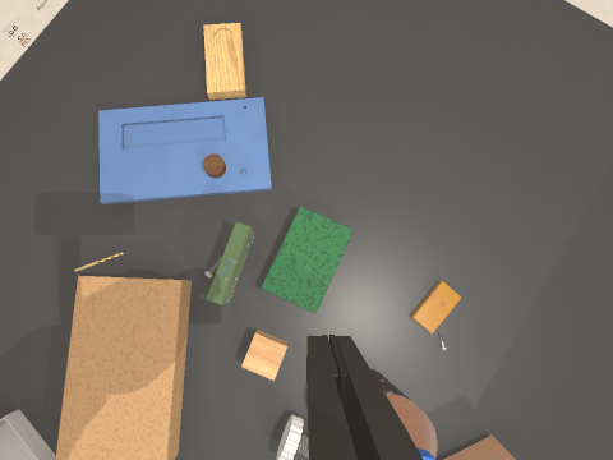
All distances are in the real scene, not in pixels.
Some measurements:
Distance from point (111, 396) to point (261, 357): 16cm
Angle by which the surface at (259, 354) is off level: 0 deg
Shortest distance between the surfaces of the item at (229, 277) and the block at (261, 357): 5cm
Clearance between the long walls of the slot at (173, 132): 3cm
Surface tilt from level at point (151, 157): 0 deg
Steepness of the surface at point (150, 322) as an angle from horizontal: 0 deg
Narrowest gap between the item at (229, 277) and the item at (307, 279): 3cm
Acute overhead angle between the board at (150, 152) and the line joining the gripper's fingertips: 5 deg
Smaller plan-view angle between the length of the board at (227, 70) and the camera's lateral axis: 85 deg
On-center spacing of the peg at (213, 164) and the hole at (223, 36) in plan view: 18cm
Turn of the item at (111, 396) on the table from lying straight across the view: 88 deg
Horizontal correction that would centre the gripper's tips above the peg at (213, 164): 20cm
